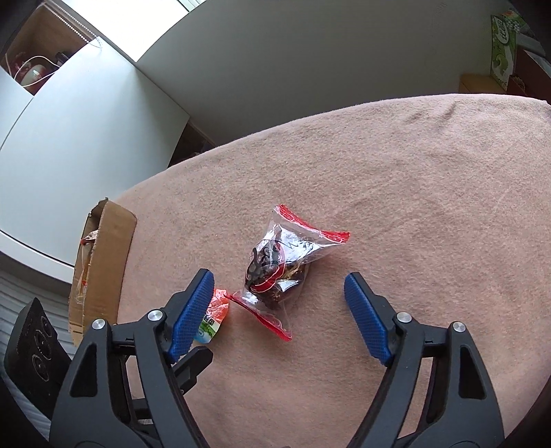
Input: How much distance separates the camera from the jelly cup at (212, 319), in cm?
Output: It's 13.9 centimeters away.
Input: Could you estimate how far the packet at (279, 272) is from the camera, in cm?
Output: Close to 11.7 centimeters.
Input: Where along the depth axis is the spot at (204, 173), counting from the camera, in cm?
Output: Looks like 23.9 centimeters.
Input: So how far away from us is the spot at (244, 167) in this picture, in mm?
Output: That's 208 millimeters.
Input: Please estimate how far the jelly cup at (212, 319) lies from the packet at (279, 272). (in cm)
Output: I'd say 6.9 centimeters.
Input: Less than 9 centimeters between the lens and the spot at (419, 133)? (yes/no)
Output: No
